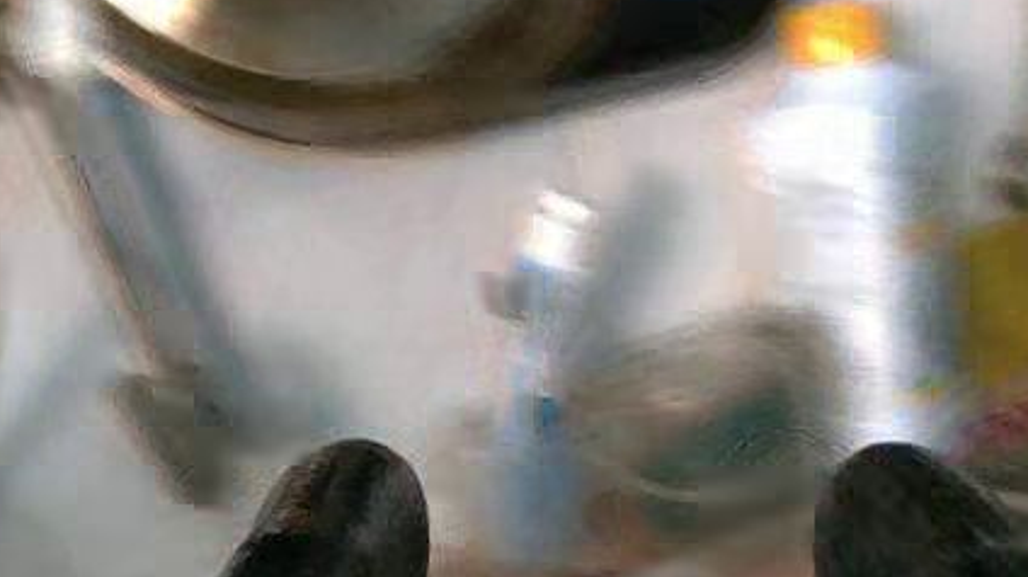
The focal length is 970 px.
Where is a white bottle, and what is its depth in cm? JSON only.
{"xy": [852, 136], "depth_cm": 41.9}
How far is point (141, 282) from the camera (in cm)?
42.1
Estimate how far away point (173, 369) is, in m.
0.42
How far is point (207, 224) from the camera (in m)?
0.44
